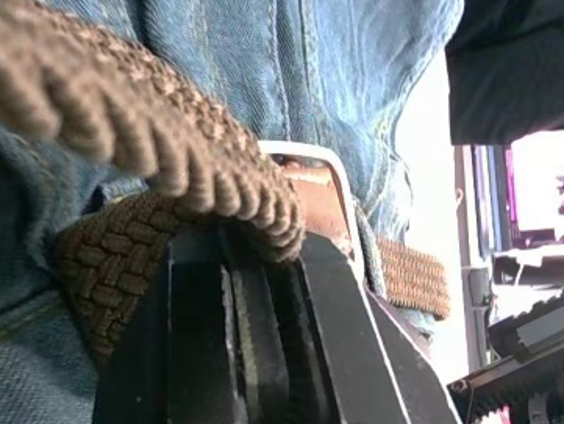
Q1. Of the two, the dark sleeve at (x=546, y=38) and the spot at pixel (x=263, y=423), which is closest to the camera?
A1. the spot at pixel (x=263, y=423)

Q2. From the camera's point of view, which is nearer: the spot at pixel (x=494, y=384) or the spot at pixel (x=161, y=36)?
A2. the spot at pixel (x=161, y=36)

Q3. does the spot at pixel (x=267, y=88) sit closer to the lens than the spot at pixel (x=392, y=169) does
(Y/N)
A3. Y

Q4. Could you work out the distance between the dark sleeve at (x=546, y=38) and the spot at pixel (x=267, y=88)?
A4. 32.1 inches

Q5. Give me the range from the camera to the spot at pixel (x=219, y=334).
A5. 2.5 inches

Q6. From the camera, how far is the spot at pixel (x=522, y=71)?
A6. 35.0 inches

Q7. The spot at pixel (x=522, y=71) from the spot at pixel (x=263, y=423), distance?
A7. 36.0 inches

